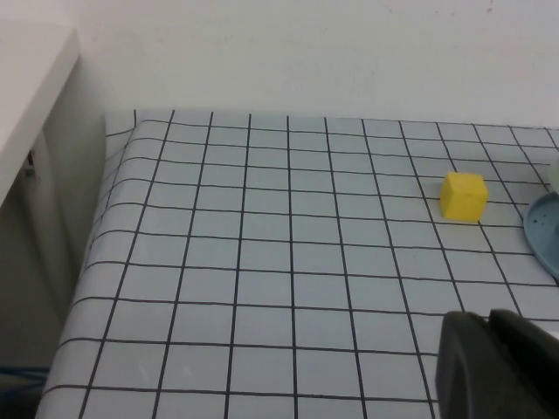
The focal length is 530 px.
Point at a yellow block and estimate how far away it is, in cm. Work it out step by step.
Location: (465, 194)
Edge pixels: (461, 220), (466, 172)
Size in the image = √((466 - 461)² + (220 - 172)²) = 48 px
Real size ≈ 5.2 cm
Depth = focal length · real size / size in the image = 530 · 5.2 / 48 = 57.4 cm
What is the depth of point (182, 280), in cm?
47.7
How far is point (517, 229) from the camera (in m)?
0.569
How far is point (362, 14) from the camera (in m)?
0.641
